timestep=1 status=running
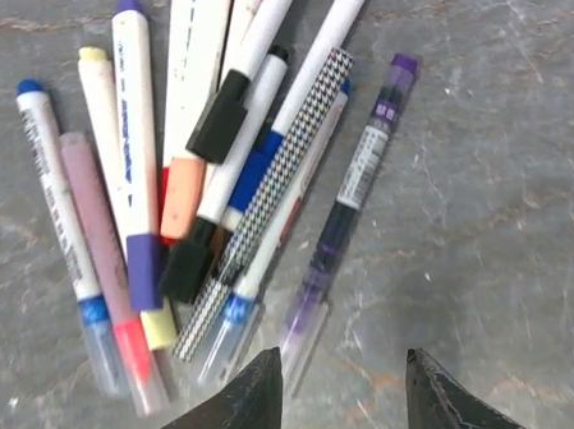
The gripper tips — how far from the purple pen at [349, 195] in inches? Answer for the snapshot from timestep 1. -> Around 3.2 inches
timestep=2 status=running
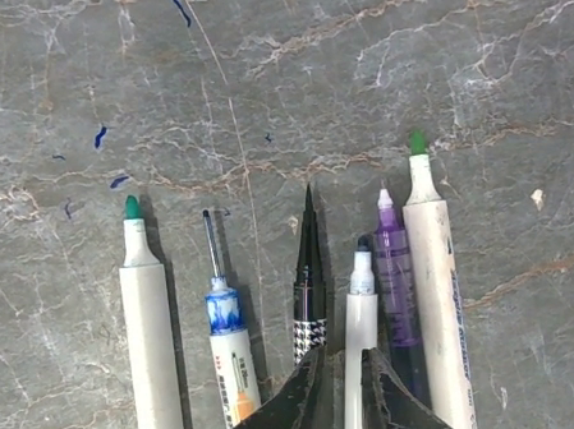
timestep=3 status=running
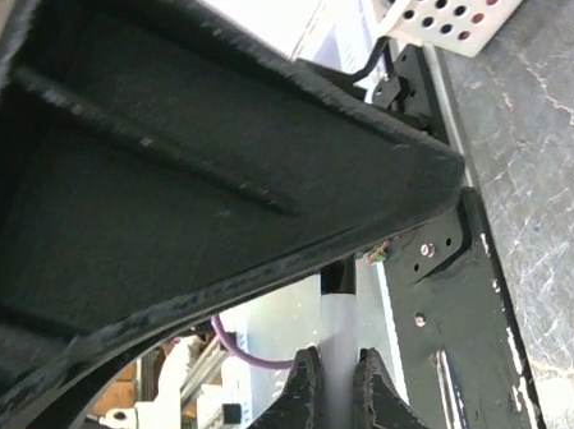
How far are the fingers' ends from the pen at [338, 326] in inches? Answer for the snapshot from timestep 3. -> Around 1.0 inches
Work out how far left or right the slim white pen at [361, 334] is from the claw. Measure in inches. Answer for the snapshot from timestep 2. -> 0.2 inches right
